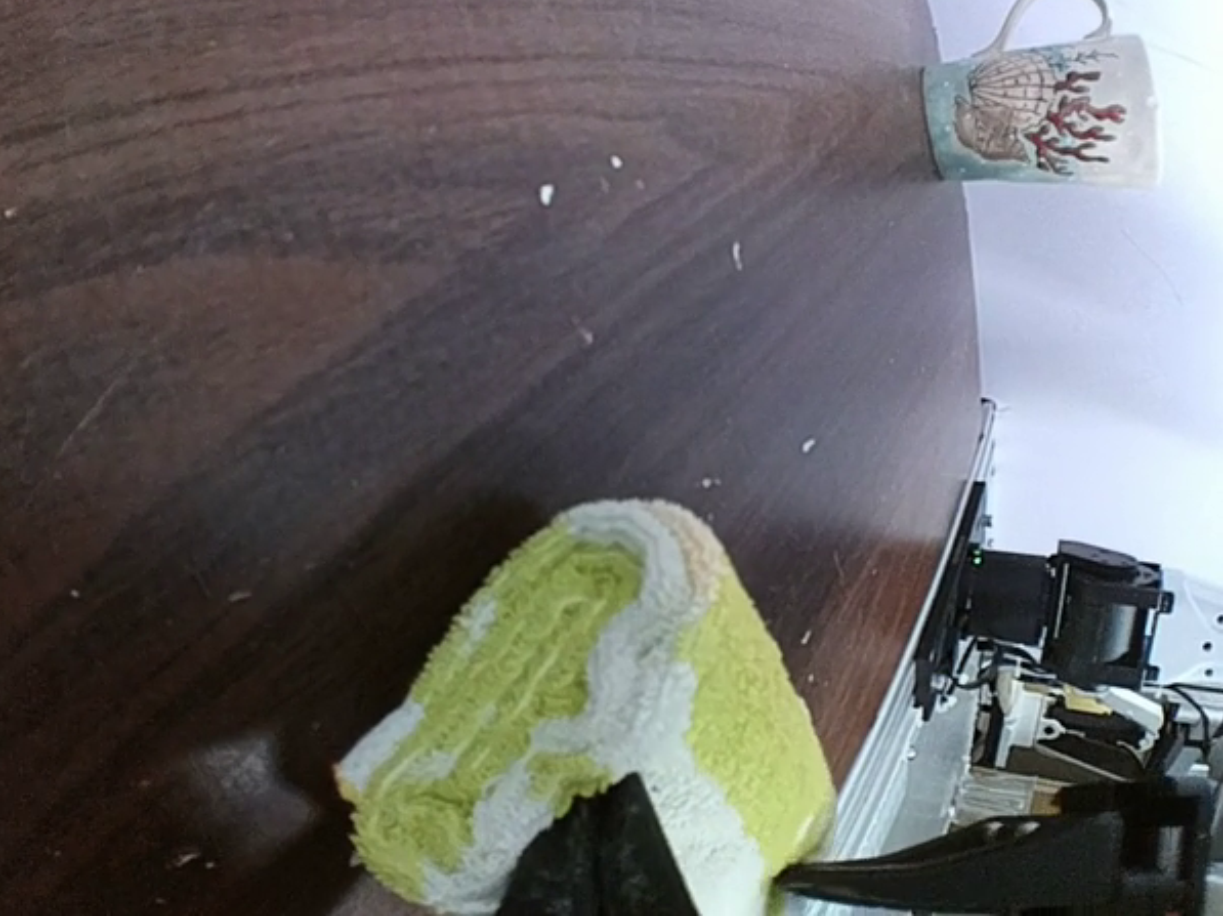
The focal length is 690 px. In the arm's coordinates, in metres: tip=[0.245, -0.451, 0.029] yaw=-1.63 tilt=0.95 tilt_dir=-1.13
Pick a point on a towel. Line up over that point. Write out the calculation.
Towel: at (615, 654)
Where the gripper would land: (495, 758)
Error right in the image ≈ -0.007 m (as if seen from straight overhead; perspective puts the point's pixel right of the landing spot)
Error up in the image ≈ 0.027 m
Image right, in the arm's axes = (cos(yaw), sin(yaw)) = (cos(-1.63), sin(-1.63)) = (-0.059, -0.998)
Image up, in the arm's axes = (-sin(yaw), cos(yaw)) = (0.998, -0.059)
Move = error right × image right + error up × image up = -0.007 × (-0.059, -0.998) + 0.027 × (0.998, -0.059) = (0.027, 0.005) m
Goal = tip + move = (0.245, -0.451) + (0.027, 0.005) = (0.272, -0.446) m
Distance to move = √(0.027² + 0.005²) = 0.027 m
Lined up already (within 0.02 m)? 0.027 ≥ 0.02, so no
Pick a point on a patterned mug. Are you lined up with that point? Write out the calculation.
Patterned mug: at (1051, 111)
Where the gripper would land: (495, 758)
Error right in the image ≈ 0.311 m
Error up in the image ≈ 0.229 m
Image right, in the arm's axes = (cos(yaw), sin(yaw)) = (cos(-1.63), sin(-1.63)) = (-0.059, -0.998)
Image up, in the arm's axes = (-sin(yaw), cos(yaw)) = (0.998, -0.059)
Move = error right × image right + error up × image up = 0.311 × (-0.059, -0.998) + 0.229 × (0.998, -0.059) = (0.210, -0.324) m
Goal = tip + move = (0.245, -0.451) + (0.210, -0.324) = (0.455, -0.775) m
Distance to move = √(0.210² + (-0.324)²) = 0.386 m
Lined up (within 0.02 m)? 0.386 ≥ 0.02, so no
